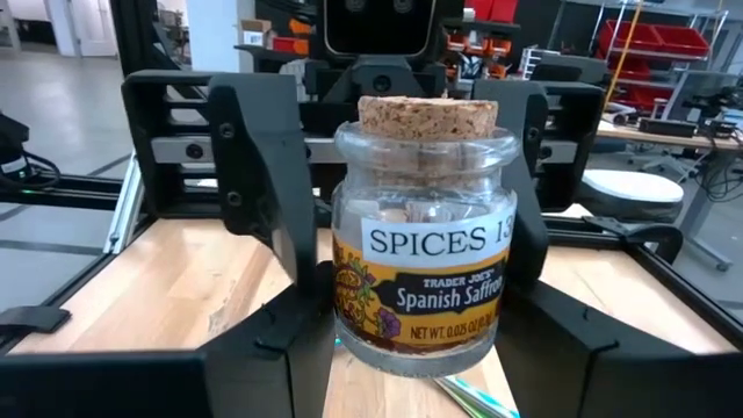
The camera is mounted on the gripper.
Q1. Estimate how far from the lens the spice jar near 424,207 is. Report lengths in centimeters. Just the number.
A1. 7

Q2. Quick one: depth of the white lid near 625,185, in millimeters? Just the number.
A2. 1679

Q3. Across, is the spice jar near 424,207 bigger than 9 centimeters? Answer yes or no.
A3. No

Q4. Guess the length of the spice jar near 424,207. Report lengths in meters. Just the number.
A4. 0.06

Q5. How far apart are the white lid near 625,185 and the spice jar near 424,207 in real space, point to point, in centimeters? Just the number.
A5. 197

